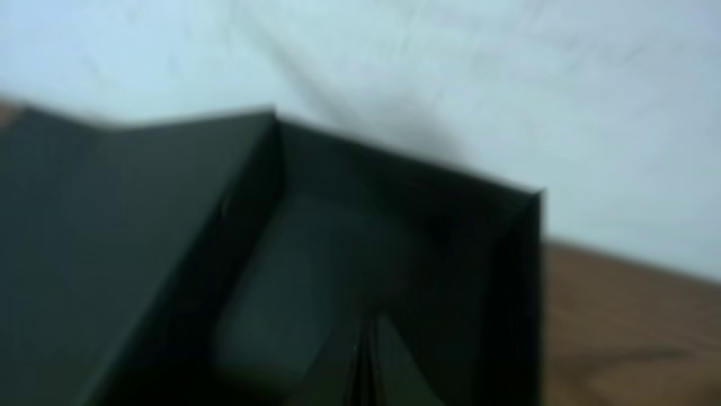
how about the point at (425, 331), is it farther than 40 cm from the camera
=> No.
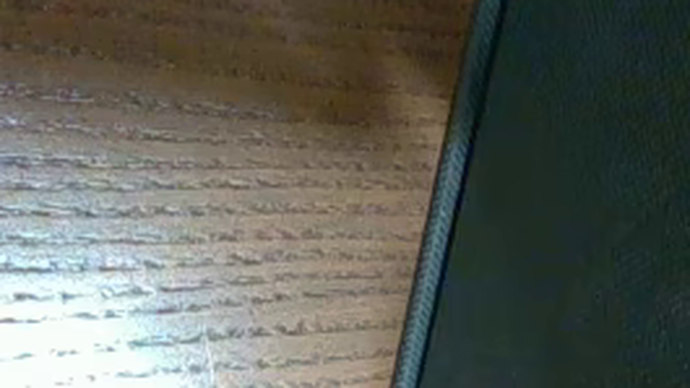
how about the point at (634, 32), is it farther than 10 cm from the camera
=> No.
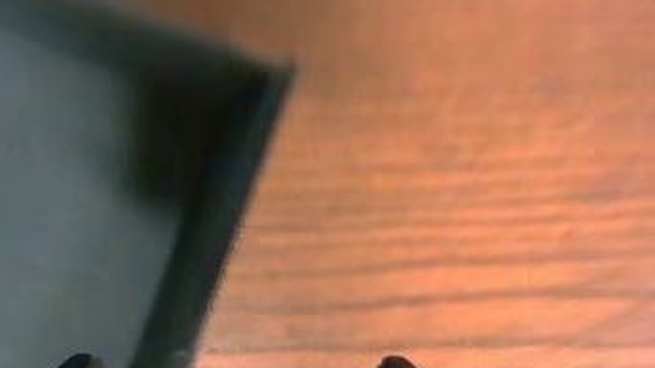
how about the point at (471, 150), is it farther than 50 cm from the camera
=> No.
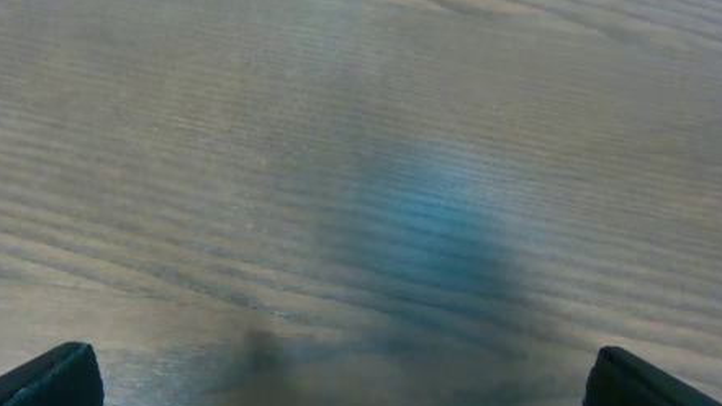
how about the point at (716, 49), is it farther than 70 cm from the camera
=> No.
